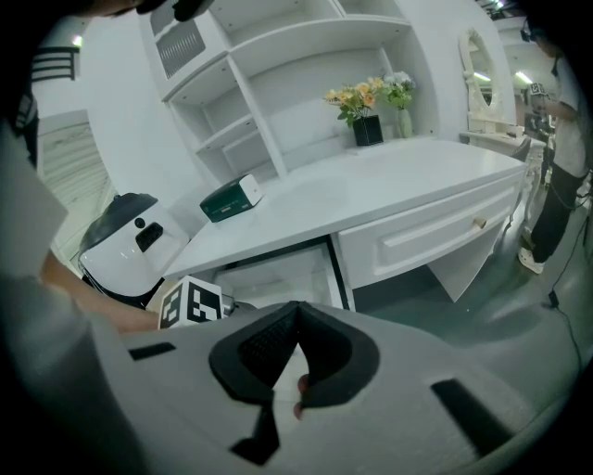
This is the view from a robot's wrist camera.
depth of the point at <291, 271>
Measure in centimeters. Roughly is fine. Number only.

38

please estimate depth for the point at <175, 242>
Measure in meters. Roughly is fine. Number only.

0.62

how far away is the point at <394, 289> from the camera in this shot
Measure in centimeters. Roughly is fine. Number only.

77

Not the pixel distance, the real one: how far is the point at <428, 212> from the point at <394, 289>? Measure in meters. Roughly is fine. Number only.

0.83

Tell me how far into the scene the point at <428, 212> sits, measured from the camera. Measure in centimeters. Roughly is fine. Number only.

17

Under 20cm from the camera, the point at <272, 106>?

No

